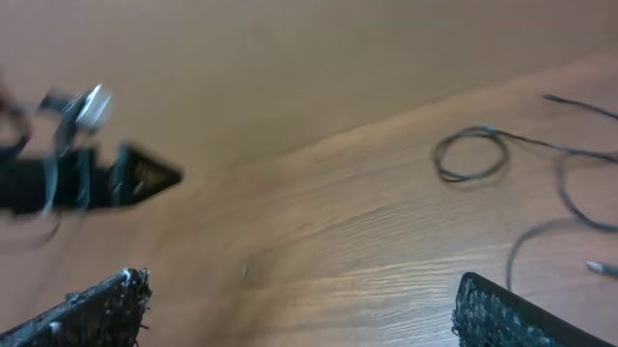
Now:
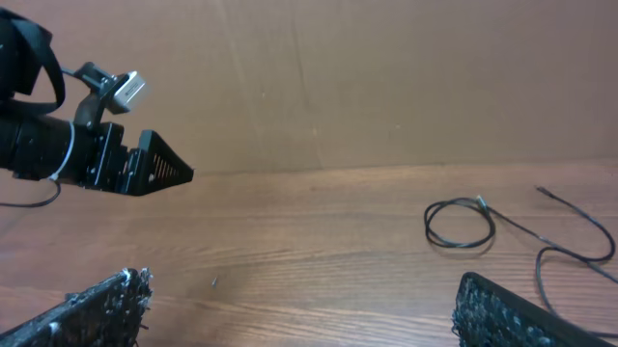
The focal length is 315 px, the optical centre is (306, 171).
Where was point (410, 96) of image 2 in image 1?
[389, 39]
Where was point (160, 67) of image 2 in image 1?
[137, 82]
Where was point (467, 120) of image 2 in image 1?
[454, 46]
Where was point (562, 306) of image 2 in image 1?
[593, 210]
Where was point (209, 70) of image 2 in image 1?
[183, 72]
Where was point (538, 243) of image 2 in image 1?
[555, 152]
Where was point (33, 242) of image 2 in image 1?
[76, 278]
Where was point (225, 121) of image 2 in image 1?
[215, 118]
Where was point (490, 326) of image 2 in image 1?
on the gripper
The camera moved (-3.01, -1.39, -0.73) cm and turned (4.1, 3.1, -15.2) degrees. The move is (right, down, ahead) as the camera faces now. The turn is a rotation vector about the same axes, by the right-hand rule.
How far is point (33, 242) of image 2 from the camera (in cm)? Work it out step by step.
Match in image 1: (76, 278)
Lens distortion: small
Corrected for the turn = (76, 278) rotated by (-4.1, -3.1, 15.2) degrees = (19, 237)
Parallax in x = 19 − 33 = -14 px
Pixels from centre = 19 − 306 = -287 px
Depth = (focal length × move right − pixels from centre × move ahead) / parallax = (315 × (-3.01) − (-287) × (-0.73)) / (-14) = (-948.15 − 209.51) / (-14) = -1157.66 / (-14) = 82.7 cm
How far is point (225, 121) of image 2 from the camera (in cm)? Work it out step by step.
Match in image 1: (215, 118)
Lens distortion: small
Corrected for the turn = (215, 118) rotated by (-4.1, -3.1, 15.2) degrees = (212, 116)
Parallax in x = 212 − 225 = -13 px
Pixels from centre = 212 − 306 = -94 px
Depth = (focal length × move right − pixels from centre × move ahead) / parallax = (315 × (-3.01) − (-94) × (-0.73)) / (-13) = (-948.15 − 68.62) / (-13) = -1016.77 / (-13) = 78.2 cm
